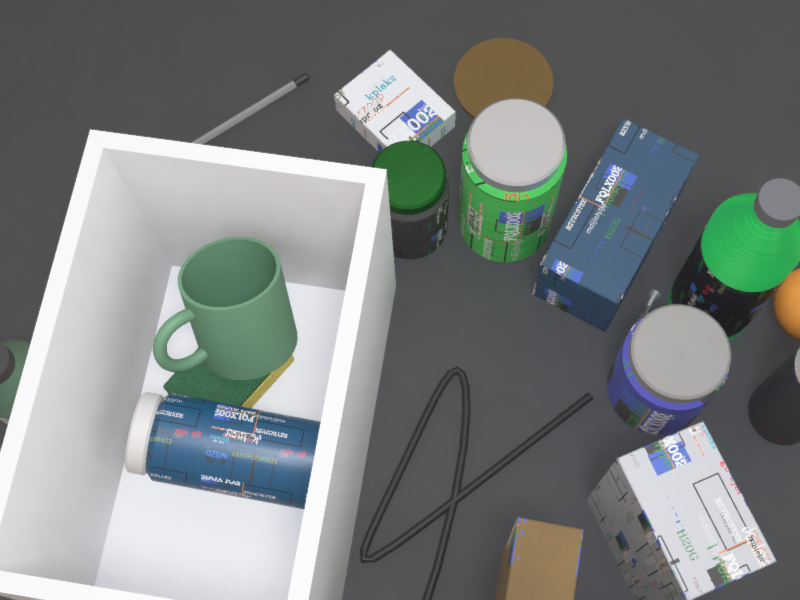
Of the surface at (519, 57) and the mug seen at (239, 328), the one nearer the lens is the mug seen at (239, 328).
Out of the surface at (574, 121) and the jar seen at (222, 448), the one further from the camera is the surface at (574, 121).
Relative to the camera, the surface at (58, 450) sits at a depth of 76.5 centimeters.
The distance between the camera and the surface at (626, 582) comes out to 87.7 centimeters.
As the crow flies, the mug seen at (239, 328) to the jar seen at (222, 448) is 8.6 centimeters.
